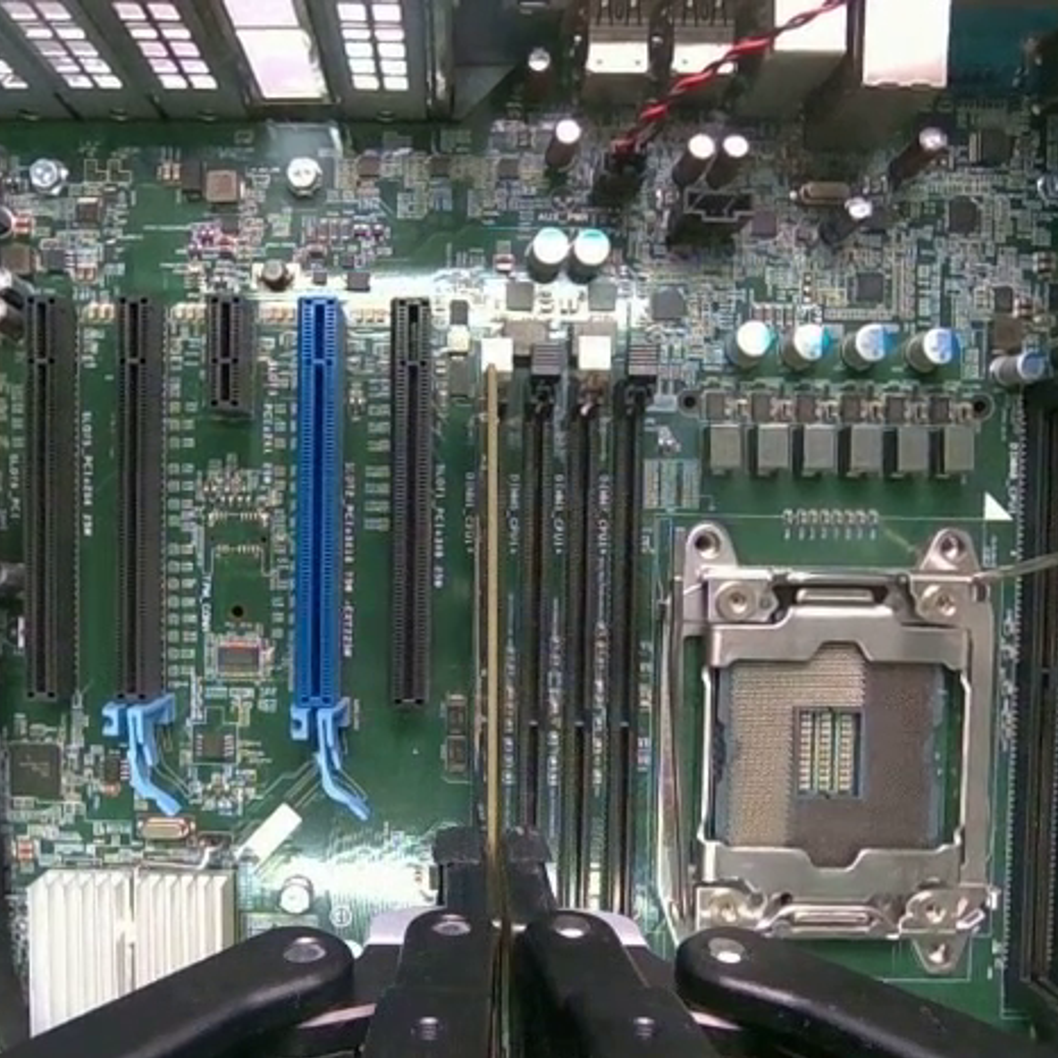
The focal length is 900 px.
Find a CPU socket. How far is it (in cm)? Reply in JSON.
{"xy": [847, 682], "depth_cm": 20.3}
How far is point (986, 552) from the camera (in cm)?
20.4
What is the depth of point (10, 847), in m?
0.208
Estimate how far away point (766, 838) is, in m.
0.203
